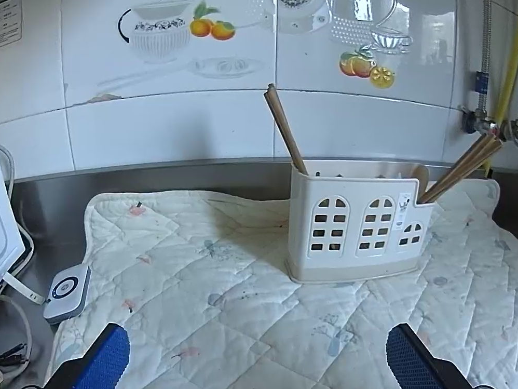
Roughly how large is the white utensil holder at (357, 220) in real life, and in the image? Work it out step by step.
Real span ≈ 15.5 cm
Edge pixels: (361, 279), (363, 161)
Span in pixels = √((363 − 361)² + (279 − 161)²) = 118 px
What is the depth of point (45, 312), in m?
0.323
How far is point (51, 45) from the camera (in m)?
0.352
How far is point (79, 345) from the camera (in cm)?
28.8
